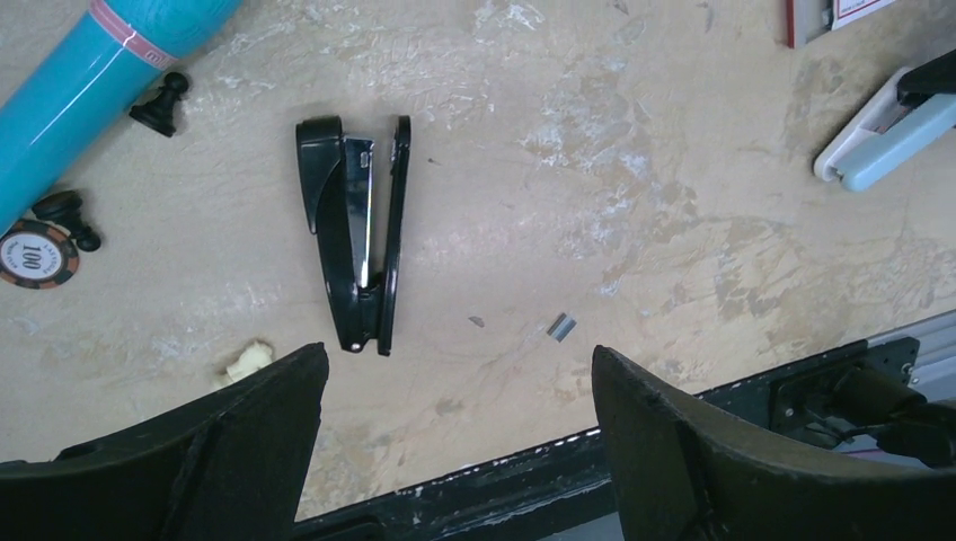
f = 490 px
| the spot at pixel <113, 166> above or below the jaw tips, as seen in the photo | above |
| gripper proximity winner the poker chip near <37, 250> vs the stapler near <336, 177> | the stapler |
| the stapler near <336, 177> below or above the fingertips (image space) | above |
